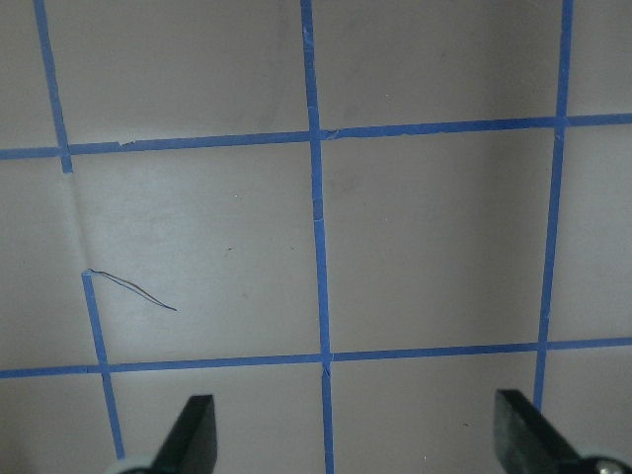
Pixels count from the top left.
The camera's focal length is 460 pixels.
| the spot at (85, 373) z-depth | 51 centimeters |
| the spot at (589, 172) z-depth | 46 centimeters |
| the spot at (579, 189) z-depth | 46 centimeters |
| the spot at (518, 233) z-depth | 47 centimeters |
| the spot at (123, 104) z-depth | 44 centimeters |
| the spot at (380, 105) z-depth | 44 centimeters |
